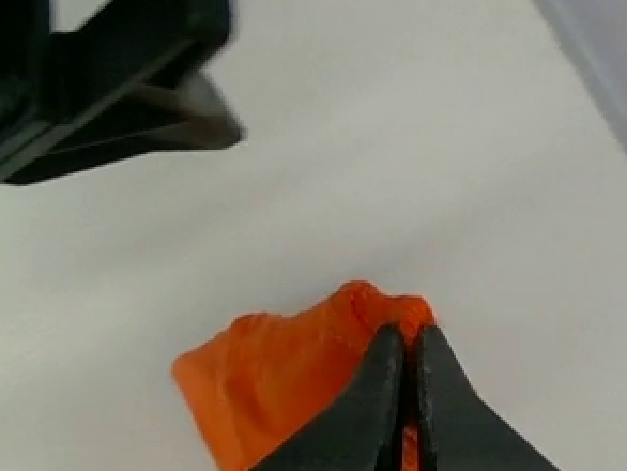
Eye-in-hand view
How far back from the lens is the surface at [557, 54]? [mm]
Approximately 658 millimetres.
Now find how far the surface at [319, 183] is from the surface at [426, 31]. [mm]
Roughly 156 millimetres.
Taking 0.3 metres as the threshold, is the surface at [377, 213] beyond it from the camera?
Yes
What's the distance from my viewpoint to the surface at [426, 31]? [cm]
That's 63.3 centimetres.
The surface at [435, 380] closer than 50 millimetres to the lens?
No
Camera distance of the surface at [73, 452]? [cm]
The surface at [73, 452] sits about 49.4 centimetres away.
